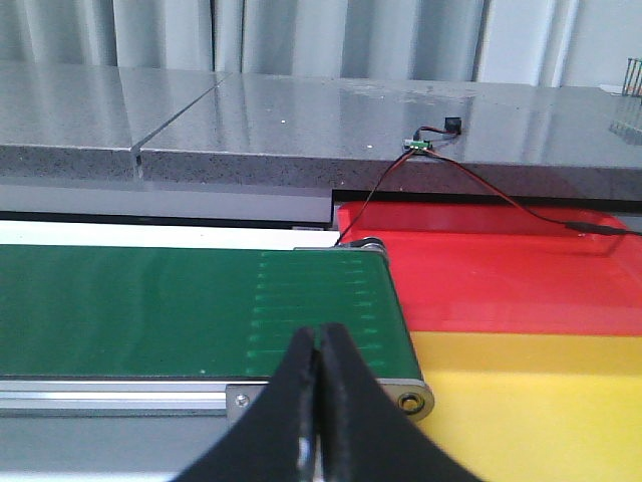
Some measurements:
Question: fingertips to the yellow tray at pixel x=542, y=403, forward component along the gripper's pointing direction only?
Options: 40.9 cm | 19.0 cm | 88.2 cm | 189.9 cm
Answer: 19.0 cm

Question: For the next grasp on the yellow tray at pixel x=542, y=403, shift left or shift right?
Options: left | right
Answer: right

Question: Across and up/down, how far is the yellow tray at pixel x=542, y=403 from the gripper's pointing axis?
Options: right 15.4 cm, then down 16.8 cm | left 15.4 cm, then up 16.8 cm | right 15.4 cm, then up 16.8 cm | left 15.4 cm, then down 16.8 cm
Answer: right 15.4 cm, then down 16.8 cm

